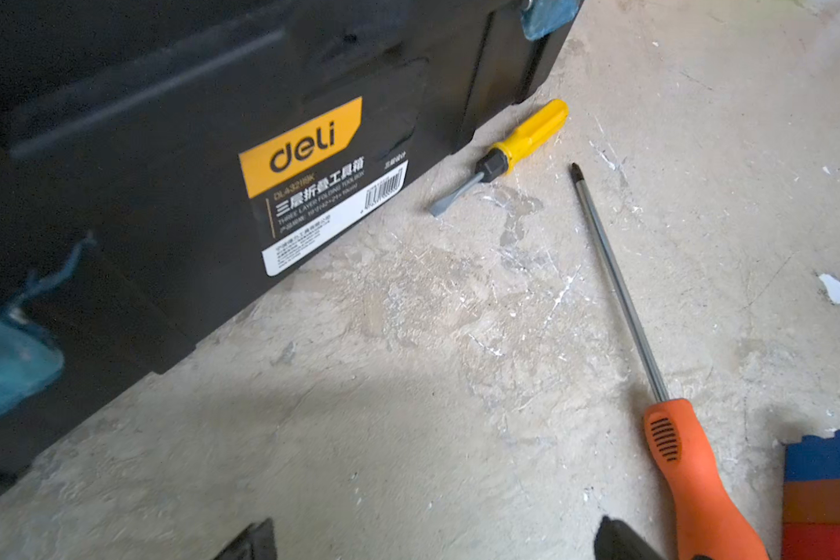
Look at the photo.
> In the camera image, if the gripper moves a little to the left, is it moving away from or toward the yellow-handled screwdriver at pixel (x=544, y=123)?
away from
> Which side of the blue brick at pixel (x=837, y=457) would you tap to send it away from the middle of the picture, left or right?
left
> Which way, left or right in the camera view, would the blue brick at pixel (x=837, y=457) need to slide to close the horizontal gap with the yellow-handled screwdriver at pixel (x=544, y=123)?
left
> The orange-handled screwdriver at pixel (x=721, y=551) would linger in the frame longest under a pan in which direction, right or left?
right
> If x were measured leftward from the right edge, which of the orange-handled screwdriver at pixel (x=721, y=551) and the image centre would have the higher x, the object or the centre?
the centre
